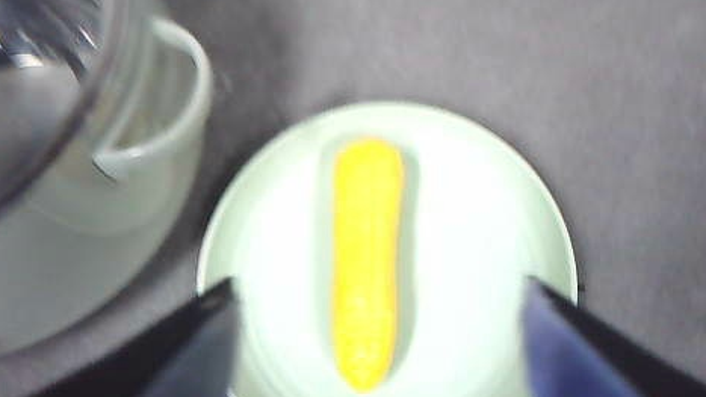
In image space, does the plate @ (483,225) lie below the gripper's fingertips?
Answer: No.
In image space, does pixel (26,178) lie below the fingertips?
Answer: No.
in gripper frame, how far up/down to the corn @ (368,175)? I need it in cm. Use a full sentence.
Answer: The up/down move of the end effector in its own frame that lines it up with the corn @ (368,175) is 6.7 centimeters down.
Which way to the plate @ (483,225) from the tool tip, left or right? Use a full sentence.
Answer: The side of the gripper that the plate @ (483,225) is on is the right.
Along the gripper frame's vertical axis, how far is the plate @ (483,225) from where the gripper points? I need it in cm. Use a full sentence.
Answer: The up/down offset of the plate @ (483,225) from the tool axis, in gripper coordinates, is 10.3 centimeters down.
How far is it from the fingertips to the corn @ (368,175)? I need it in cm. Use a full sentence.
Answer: Measured at the fingertips, my distance to the corn @ (368,175) is 23.5 centimeters.
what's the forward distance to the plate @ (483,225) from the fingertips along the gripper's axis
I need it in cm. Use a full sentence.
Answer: Projected onto the approach axis, the distance from the fingertips to the plate @ (483,225) comes to 23.5 centimeters.
